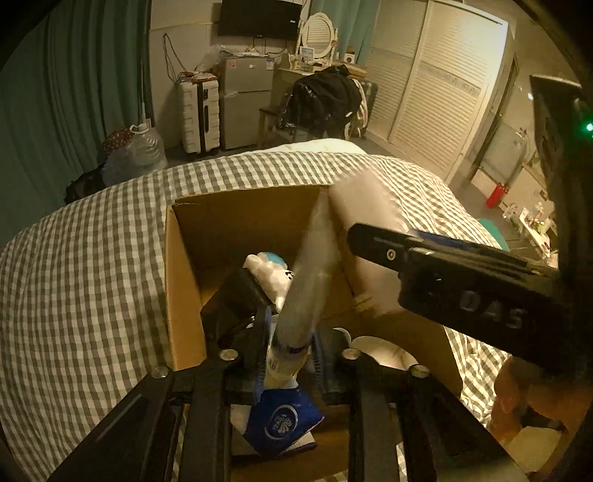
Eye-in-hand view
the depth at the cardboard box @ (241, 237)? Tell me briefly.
Roughly 224 mm from the viewpoint.

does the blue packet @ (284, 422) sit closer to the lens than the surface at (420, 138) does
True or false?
true

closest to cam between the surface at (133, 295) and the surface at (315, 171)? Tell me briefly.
It looks like the surface at (133, 295) is nearer.

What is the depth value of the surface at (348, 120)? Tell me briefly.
Somewhere near 1067 mm.

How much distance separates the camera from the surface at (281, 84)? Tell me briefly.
Maybe 1591 mm.

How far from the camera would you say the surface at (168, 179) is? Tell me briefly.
Roughly 319 mm from the viewpoint.

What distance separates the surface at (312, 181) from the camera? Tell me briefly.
Its depth is about 386 mm.

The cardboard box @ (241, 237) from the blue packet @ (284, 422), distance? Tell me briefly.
Close to 170 mm.

